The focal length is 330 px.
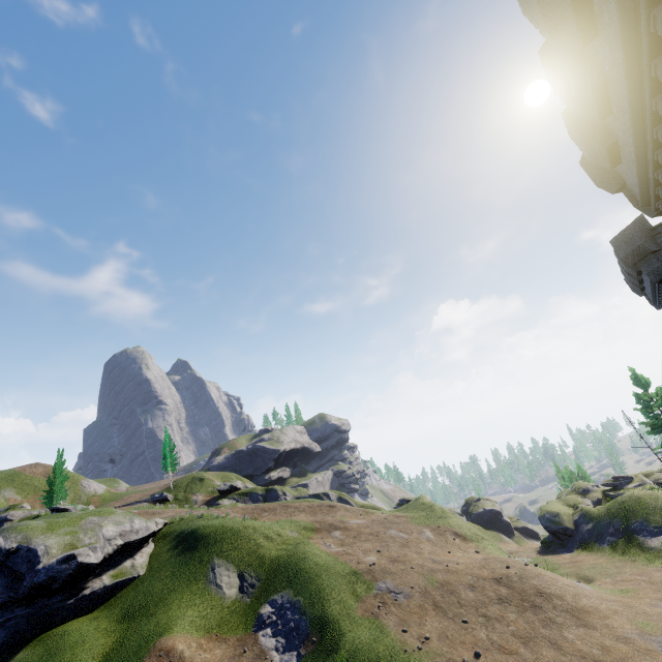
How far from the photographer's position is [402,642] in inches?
631

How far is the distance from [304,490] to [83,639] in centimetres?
4627

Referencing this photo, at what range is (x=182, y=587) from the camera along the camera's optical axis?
80.0 feet

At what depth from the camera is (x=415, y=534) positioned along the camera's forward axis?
2734cm

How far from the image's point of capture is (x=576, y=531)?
100 ft

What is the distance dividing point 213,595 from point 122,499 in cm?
4546

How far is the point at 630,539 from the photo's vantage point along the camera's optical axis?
24906 mm

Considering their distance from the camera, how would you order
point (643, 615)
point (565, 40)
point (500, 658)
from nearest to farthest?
1. point (565, 40)
2. point (500, 658)
3. point (643, 615)

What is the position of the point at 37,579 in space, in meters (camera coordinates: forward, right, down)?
(22.05, -19.53, 16.57)

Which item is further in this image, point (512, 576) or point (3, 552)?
point (3, 552)

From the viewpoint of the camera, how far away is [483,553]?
24.0 m

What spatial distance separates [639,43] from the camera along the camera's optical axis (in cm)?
520

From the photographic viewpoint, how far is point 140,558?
95.0 ft

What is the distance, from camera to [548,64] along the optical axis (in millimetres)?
7609

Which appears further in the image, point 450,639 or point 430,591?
point 430,591

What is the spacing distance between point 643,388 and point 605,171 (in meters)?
38.4

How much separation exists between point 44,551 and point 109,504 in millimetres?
38718

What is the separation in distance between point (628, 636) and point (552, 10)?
22.6 m

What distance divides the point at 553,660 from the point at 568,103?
20.5 m

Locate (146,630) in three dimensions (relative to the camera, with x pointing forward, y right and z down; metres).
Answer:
(20.98, -11.71, 18.98)

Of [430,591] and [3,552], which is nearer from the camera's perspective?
[430,591]

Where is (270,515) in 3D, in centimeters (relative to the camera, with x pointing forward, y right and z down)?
(3769, -689, 2102)

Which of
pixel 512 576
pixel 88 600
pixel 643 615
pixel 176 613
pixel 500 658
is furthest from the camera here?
pixel 88 600
